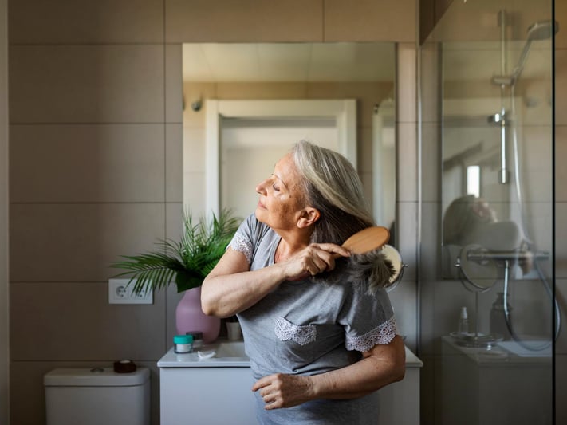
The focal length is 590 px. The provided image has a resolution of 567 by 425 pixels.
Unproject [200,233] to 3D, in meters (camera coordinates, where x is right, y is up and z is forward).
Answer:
(-0.30, -0.07, 2.09)

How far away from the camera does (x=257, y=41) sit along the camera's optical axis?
83.3 inches

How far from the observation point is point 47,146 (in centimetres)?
213

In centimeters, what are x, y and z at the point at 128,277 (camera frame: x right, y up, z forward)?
(-55, -23, 211)

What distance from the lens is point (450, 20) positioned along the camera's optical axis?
69.7 inches

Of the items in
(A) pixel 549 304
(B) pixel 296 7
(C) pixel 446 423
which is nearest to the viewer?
(A) pixel 549 304

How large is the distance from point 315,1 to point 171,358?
1326 millimetres

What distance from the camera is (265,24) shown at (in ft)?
6.94

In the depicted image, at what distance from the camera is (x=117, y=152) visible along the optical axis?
213 centimetres

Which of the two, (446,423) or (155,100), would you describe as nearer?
(446,423)

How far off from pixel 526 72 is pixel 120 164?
1412mm

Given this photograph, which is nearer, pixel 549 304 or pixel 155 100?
pixel 549 304

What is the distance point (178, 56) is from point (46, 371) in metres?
1.23

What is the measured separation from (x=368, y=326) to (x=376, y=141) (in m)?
0.97

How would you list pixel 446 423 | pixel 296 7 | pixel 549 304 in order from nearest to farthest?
1. pixel 549 304
2. pixel 446 423
3. pixel 296 7

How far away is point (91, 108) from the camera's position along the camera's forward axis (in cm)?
213

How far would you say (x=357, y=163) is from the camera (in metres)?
2.11

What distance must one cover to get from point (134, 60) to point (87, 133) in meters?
0.31

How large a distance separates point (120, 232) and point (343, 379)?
44.9 inches

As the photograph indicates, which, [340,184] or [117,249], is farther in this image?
[117,249]

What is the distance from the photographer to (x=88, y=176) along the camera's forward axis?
2130 millimetres

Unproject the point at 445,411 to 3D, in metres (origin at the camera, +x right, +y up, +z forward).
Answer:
(0.50, -0.61, 1.80)

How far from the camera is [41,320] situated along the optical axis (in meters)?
2.13
